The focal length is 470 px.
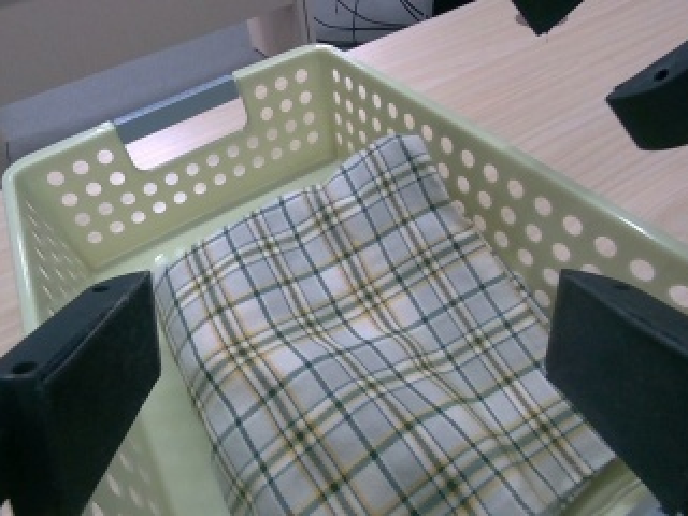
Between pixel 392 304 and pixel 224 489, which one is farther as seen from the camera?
pixel 392 304

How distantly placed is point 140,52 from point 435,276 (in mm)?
1553

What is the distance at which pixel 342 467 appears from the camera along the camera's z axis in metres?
0.161

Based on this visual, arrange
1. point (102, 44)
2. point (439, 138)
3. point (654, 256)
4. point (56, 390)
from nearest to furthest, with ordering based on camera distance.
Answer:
point (56, 390) → point (654, 256) → point (439, 138) → point (102, 44)

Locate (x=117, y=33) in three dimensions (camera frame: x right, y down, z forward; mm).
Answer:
(-689, -683, 1369)

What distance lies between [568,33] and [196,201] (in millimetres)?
388

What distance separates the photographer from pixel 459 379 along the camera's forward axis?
0.667 ft

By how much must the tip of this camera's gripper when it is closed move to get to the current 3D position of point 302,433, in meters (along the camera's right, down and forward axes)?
(-0.018, 0.055, 0.052)

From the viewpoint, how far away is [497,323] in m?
0.218

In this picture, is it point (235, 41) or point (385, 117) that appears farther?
point (235, 41)

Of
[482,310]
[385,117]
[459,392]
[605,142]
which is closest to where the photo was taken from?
[459,392]

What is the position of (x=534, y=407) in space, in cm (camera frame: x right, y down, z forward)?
(7.9, 6.2, 19.8)

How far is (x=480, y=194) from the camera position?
234mm

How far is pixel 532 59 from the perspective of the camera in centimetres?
43.0

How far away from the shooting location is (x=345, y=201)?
22.7cm

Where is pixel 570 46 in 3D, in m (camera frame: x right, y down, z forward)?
(0.208, -0.195, 0.441)

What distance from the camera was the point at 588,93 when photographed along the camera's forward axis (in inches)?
15.11

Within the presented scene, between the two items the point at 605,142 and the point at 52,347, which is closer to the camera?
the point at 52,347

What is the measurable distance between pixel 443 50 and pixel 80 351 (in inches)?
18.53

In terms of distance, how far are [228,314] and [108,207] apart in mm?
144

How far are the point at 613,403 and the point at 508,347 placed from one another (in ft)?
0.445

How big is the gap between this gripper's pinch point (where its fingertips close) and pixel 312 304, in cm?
10.0

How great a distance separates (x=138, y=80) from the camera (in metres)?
2.089

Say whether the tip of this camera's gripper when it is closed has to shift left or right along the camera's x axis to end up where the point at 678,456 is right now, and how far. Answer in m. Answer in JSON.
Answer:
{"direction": "right", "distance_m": 0.044}

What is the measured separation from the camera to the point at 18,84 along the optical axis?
1.310m

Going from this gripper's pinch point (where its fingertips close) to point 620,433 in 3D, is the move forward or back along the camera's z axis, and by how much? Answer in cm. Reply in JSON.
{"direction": "back", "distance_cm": 3.5}

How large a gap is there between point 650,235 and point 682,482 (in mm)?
125
